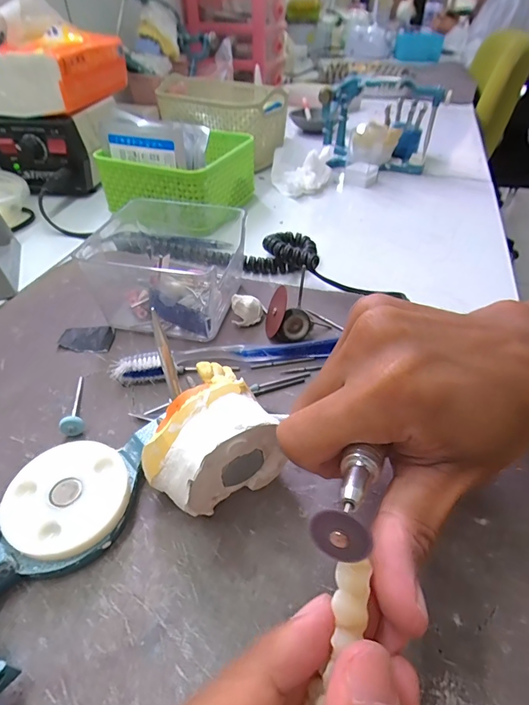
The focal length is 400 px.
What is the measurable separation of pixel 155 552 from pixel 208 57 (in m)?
0.77

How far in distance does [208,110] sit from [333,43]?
51.36 inches

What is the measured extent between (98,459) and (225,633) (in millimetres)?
98

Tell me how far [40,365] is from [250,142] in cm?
32.0

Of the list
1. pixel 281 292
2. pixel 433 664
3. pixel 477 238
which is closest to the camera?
pixel 433 664

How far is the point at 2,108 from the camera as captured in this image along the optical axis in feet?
1.40

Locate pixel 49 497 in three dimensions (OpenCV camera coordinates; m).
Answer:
(-0.099, 0.067, 0.186)

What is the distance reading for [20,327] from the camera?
300mm

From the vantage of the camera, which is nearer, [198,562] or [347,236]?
[198,562]

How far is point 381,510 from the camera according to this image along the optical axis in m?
0.13

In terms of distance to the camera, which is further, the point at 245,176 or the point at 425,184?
the point at 425,184

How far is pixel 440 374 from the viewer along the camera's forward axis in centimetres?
13.5

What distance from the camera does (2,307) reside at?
32.3 cm

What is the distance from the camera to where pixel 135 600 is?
0.17 meters

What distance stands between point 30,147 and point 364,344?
0.47m

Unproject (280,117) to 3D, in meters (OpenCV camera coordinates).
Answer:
(0.021, -0.310, 0.529)

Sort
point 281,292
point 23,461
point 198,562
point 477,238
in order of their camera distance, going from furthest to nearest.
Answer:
point 477,238
point 281,292
point 23,461
point 198,562

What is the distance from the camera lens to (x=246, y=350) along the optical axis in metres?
0.27

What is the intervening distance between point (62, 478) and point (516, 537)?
0.713 feet

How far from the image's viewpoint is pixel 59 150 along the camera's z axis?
0.44 meters

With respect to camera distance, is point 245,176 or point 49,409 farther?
point 245,176

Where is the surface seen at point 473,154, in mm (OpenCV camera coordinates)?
(482, -456, 925)

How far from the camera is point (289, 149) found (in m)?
0.55
